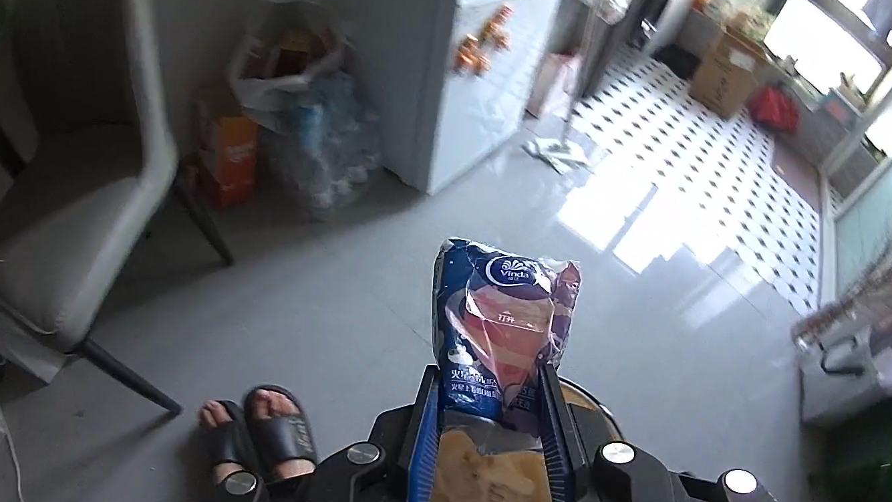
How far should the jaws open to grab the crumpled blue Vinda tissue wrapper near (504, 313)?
1.6 inches
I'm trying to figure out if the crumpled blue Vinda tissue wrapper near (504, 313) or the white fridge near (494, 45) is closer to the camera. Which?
the crumpled blue Vinda tissue wrapper
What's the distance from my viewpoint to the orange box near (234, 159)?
33.2 inches
